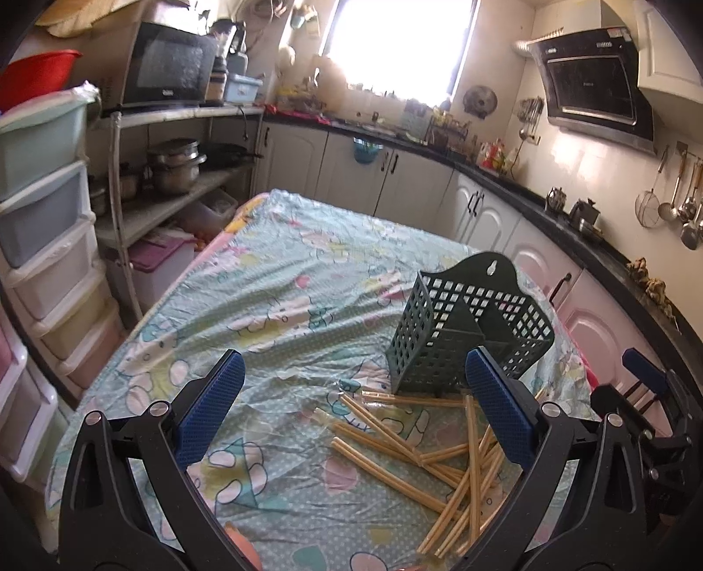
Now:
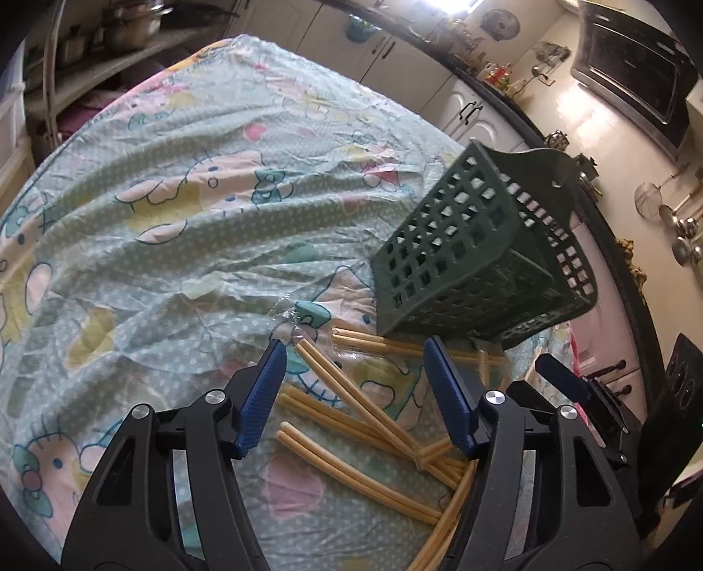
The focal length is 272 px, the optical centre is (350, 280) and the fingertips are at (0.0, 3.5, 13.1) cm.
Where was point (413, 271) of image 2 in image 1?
[403, 353]
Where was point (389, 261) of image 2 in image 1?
[394, 351]
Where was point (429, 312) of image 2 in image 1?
[417, 374]
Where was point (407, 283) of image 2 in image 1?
[401, 360]
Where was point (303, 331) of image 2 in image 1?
[345, 393]
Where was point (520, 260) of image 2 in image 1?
[452, 332]
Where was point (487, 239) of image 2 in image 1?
[425, 327]
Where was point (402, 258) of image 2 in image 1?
[398, 347]
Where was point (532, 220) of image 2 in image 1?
[486, 301]
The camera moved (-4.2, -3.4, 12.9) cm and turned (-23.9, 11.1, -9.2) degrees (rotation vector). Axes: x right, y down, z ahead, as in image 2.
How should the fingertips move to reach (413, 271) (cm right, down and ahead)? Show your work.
Match in image 1: (403, 353)
Lens distortion: small
Corrected for the turn = (403, 353) rotated by (23.9, -11.1, 9.2) degrees = (346, 240)
Parallax in x = 346 − 413 = -67 px
Pixels from centre = 346 − 350 = -4 px
Depth = (focal length × move right − pixels from centre × move ahead) ÷ parallax = (272 × (-4.2) − (-4) × 12.9) ÷ (-67) = (-1142.4 − (-51.6)) ÷ (-67) = -1090.8 ÷ (-67) = 16.3 cm
Right of the camera = (x − centre x) × depth ÷ focal length = (413 − 350) × 16.3 ÷ 272 = 3.8 cm
Down from the camera = (y − centre y) × depth ÷ focal length = (271 − 280) × 16.3 ÷ 272 = -0.5 cm
Offset = (right, down, depth) − fingertips = (3.8, -0.5, 16.3) − (0.0, 3.5, 13.1) = (3.8, -4.0, 3.2) cm
Is that point where the fingertips would close? no
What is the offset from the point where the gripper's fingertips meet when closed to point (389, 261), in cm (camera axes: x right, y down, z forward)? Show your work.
Match in image 1: (394, 351)
Lens distortion: small
Corrected for the turn = (394, 351) rotated by (23.9, -11.1, 9.2) degrees = (338, 237)
Parallax in x = 338 − 389 = -51 px
Pixels from centre = 338 − 350 = -12 px
Depth = (focal length × move right − pixels from centre × move ahead) ÷ parallax = (272 × (-4.2) − (-12) × 12.9) ÷ (-51) = (-1142.4 − (-154.8)) ÷ (-51) = -987.6 ÷ (-51) = 19.4 cm
Right of the camera = (x − centre x) × depth ÷ focal length = (389 − 350) × 19.4 ÷ 272 = 2.8 cm
Down from the camera = (y − centre y) × depth ÷ focal length = (261 − 280) × 19.4 ÷ 272 = -1.4 cm
Offset = (right, down, depth) − fingertips = (2.8, -1.4, 19.4) − (0.0, 3.5, 13.1) = (2.8, -4.9, 6.3) cm
Is that point where the fingertips would close? no
